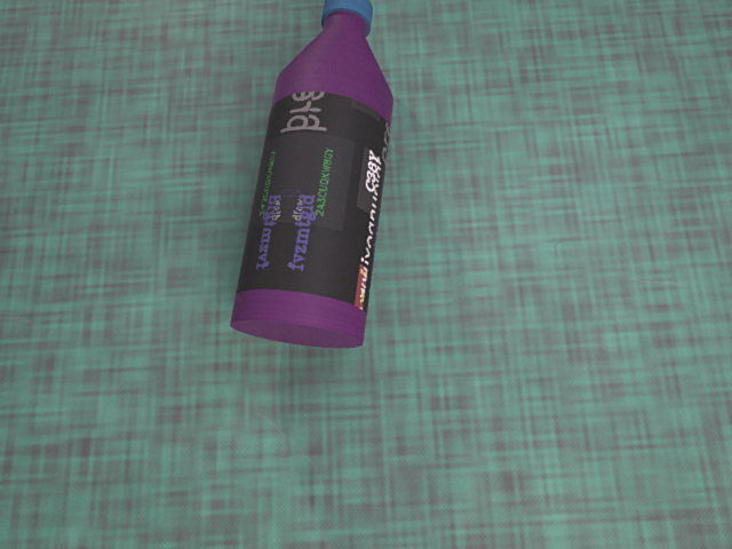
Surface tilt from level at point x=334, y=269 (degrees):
32
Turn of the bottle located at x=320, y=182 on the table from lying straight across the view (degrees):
83
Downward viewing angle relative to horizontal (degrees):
74
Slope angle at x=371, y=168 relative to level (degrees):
57
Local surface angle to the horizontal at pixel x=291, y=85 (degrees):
34
